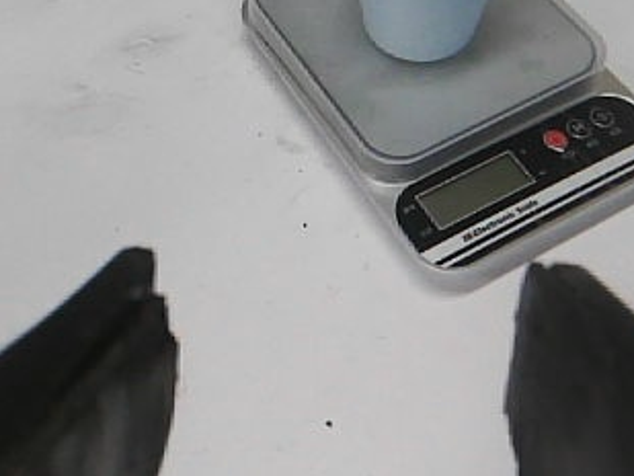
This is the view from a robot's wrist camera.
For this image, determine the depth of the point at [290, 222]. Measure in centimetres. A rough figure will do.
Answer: 48
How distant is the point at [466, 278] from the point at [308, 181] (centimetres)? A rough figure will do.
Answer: 9
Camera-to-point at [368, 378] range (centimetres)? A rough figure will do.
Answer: 44
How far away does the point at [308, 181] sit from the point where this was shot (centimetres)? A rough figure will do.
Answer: 49
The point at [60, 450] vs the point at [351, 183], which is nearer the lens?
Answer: point at [60, 450]
